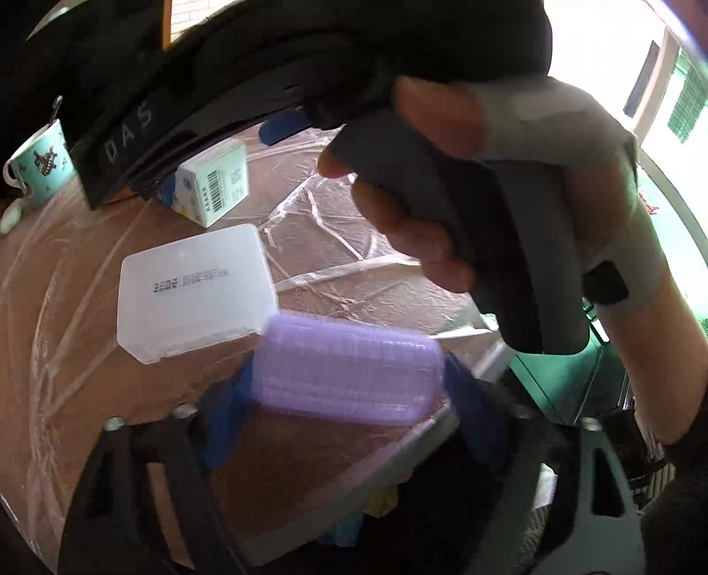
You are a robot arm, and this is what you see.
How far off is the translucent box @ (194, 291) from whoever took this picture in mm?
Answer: 108 mm
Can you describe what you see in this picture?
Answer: A hand holds a black device marked DAS above a table, while a gripper holds a purple translucent object near a whitish plastic case, a small carton and a light blue mug.
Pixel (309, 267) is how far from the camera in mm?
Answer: 157 mm
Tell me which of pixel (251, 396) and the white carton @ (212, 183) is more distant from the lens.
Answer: the white carton @ (212, 183)
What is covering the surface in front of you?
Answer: The brown tabletop is covered with a clear, wrinkled plastic sheet.
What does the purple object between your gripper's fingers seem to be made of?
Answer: It seems to be made of translucent plastic.
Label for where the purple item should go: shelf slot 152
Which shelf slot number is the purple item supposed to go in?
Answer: It should go in shelf slot 152.
